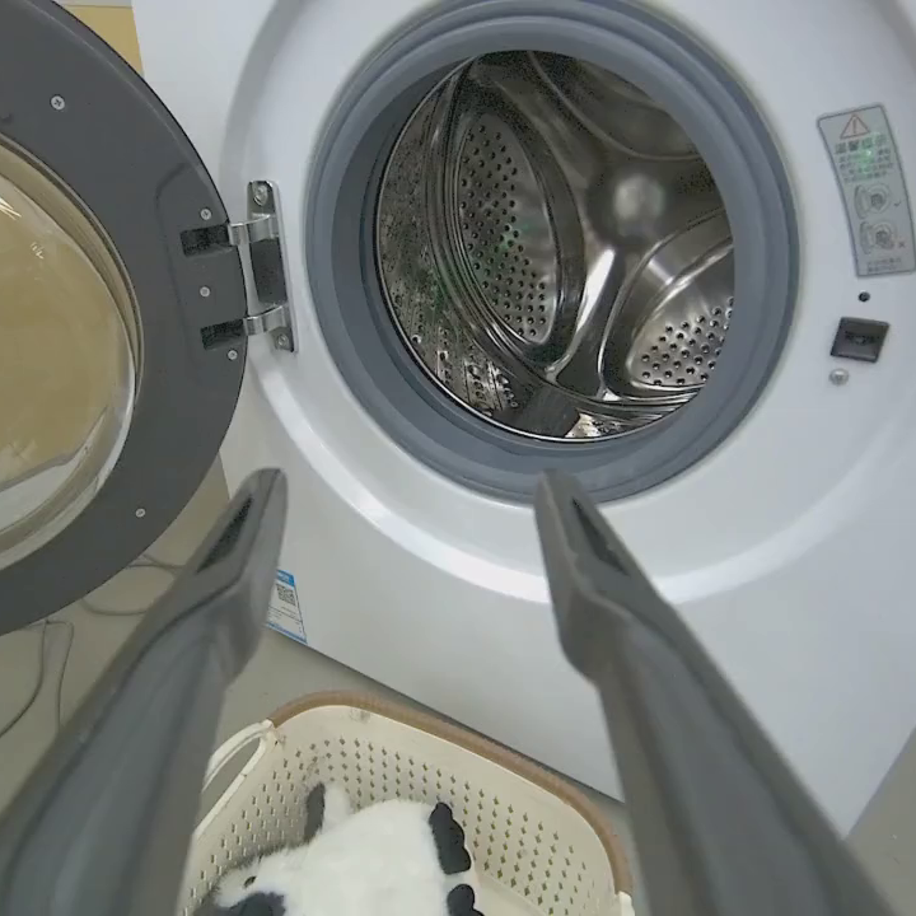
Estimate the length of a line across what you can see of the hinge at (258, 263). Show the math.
Physical size ≈ 11.9 cm
Edge pixels: (248, 184), (267, 333)
Size in the image = √((267 − 248)² + (333 − 184)²) = 150 px
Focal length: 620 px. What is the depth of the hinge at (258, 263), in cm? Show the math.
Distance = focal length × physical size ÷ size in the image = 620 × 11.9 ÷ 150 = 49.2 cm
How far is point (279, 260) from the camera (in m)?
0.51
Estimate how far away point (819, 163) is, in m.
0.30
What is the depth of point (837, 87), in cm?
27.9
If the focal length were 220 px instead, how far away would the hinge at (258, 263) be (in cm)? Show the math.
Distance = focal length × physical size ÷ size in the image = 220 × 11.9 ÷ 150 = 17.5 cm
